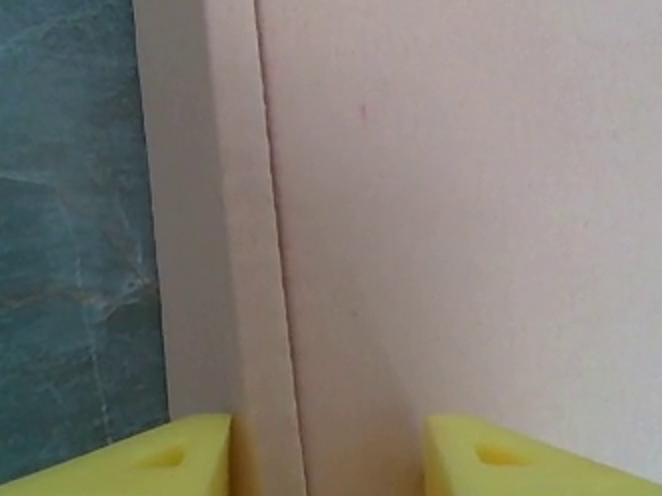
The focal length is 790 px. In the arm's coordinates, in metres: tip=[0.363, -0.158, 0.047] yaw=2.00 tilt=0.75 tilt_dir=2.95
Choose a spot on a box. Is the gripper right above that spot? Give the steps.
Box: at (569, 81)
Where the gripper would land: (328, 453)
Offset right in the picture ≈ 0.037 m
Offset up in the picture ≈ 0.048 m
Picture right, in the arm's axes = (cos(yaw), sin(yaw)) = (cos(2.00), sin(2.00)) = (-0.416, 0.909)
Picture up, in the arm's axes = (-sin(yaw), cos(yaw)) = (-0.909, -0.416)
Move = offset right × picture right + offset up × picture up = 0.037 × (-0.416, 0.909) + 0.048 × (-0.909, -0.416) = (-0.059, 0.014) m
New position = tip + move = (0.363, -0.158) + (-0.059, 0.014) = (0.304, -0.144) m
Distance to move = √((-0.059)² + 0.014²) = 0.061 m
Lined up (within 0.02 m)? 0.061 ≥ 0.02, so no
